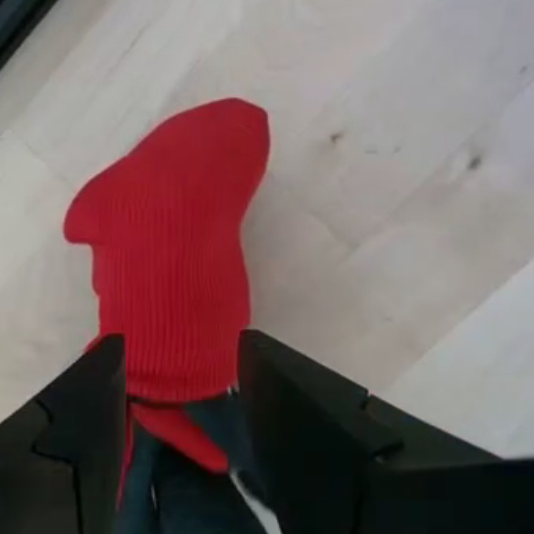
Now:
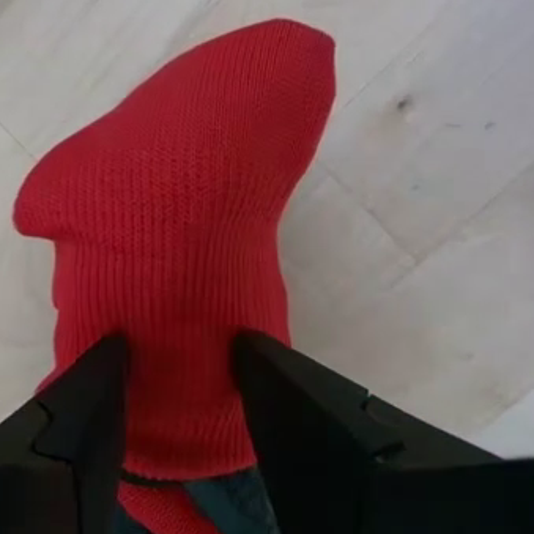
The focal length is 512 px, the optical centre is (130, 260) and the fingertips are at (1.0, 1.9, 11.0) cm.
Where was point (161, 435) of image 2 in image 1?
[164, 368]
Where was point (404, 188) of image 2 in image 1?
[339, 196]
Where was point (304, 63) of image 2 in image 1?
[248, 128]
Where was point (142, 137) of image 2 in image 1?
[147, 176]
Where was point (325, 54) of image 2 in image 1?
[261, 121]
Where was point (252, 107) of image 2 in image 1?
[214, 155]
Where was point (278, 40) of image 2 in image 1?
[231, 112]
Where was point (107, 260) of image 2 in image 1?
[126, 255]
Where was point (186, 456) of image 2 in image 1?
[181, 385]
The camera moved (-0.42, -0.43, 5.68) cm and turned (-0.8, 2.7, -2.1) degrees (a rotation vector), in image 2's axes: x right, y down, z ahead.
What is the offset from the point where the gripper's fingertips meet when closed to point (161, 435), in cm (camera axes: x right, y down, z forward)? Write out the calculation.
Match in image 1: (164, 368)
Lens distortion: small
With the camera's turn undone = (164, 368) rotated by (0.8, -2.7, 2.1) degrees = (136, 361)
Parallax in y = 361 − 435 = -74 px
Pixels from centre = 361 − 260 = 101 px
Depth = (focal length × move down − pixels from centre × move ahead) / parallax = (512 × (-0.43) − 101 × 5.68) / (-74) = (-220.16 − 573.68) / (-74) = -793.84 / (-74) = 10.7 cm
Right of the camera = (x − centre x) × depth / focal length = (161 − 130) × 10.7 / 512 = 0.6 cm
Down from the camera = (y − centre y) × depth / focal length = (435 − 260) × 10.7 / 512 = 3.7 cm
From the fingertips = (right, down, depth) − fingertips = (0.6, 3.7, 10.7) − (1.0, 1.9, 11.0) = (-0.4, 1.8, -0.3) cm
Would the fingertips close on that exact spot? maybe
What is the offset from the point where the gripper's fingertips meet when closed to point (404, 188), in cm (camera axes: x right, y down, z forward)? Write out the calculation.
Match in image 1: (339, 196)
Lens distortion: small
With the camera's turn undone = (339, 196) rotated by (0.8, -2.7, 2.1) degrees = (314, 197)
Parallax in x = 314 − 404 = -90 px
Pixels from centre = 314 − 130 = 184 px
Depth = (focal length × move right − pixels from centre × move ahead) / parallax = (512 × (-0.42) − 184 × 5.68) / (-90) = (-215.04 − 1045.12) / (-90) = -1260.16 / (-90) = 14.0 cm
Right of the camera = (x − centre x) × depth / focal length = (404 − 130) × 14.0 / 512 = 7.5 cm
Down from the camera = (y − centre y) × depth / focal length = (188 − 260) × 14.0 / 512 = -2.0 cm
From the fingertips = (right, down, depth) − fingertips = (7.5, -2.0, 14.0) − (1.0, 1.9, 11.0) = (6.5, -3.9, 3.0) cm
Would the fingertips close on that exact spot? no
